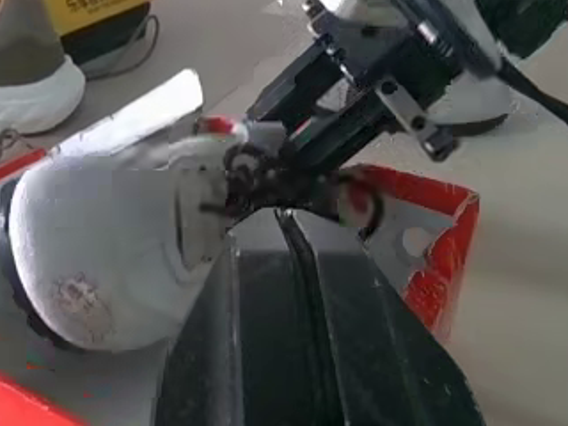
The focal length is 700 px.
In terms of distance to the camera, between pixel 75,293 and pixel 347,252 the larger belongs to pixel 75,293.
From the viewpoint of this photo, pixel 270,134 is 29.7 centimeters away.
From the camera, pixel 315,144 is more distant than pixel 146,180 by 6.0 centimeters.
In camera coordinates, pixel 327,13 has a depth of 27.0 centimeters.
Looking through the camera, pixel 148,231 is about 23.6 centimeters away.
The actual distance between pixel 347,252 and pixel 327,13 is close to 20.6 centimeters.
